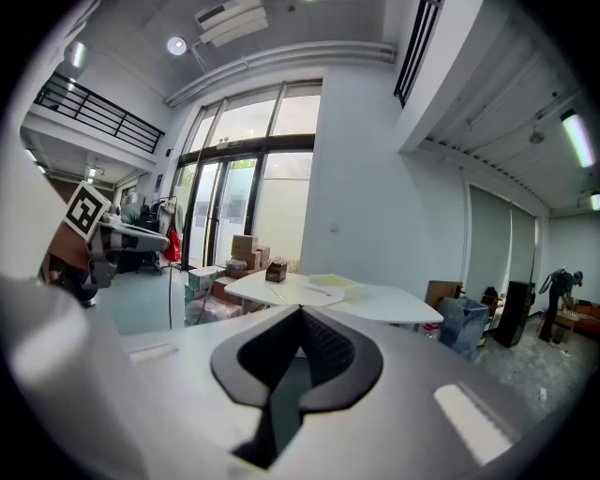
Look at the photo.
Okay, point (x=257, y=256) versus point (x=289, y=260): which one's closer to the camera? Point (x=257, y=256)
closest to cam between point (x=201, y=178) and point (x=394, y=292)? Point (x=394, y=292)
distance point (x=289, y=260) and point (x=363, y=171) Roughly 1.61 metres
